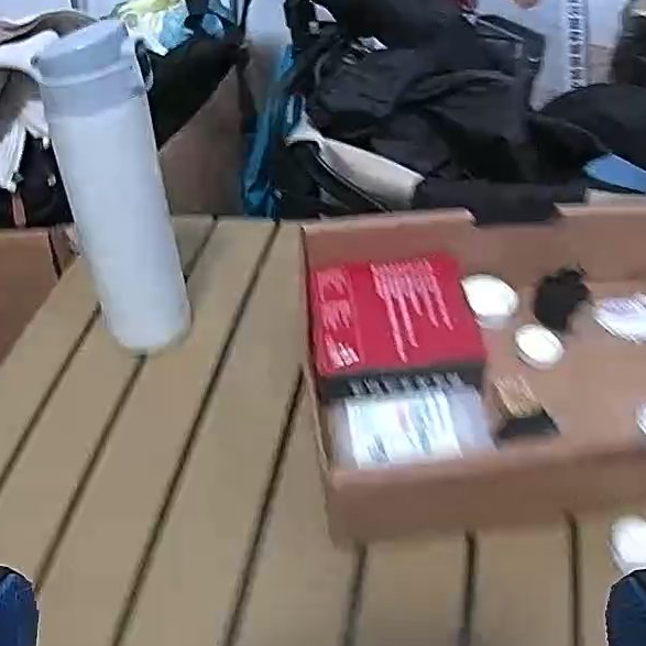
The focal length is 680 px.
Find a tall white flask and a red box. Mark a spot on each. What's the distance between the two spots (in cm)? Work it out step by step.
Tall white flask: at (94, 90), depth ≈ 33.7 cm
Red box: at (387, 319), depth ≈ 42.6 cm
Offset across the image ≈ 20.7 cm
Depth offset = 42.6 - 33.7 = 8.9 cm
Total distance = √(offset across the image² + depth offset²) = √(20.7² + 8.9²) = 22.5 cm
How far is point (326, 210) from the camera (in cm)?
68.3
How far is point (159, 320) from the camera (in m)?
0.461
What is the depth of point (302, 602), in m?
0.337
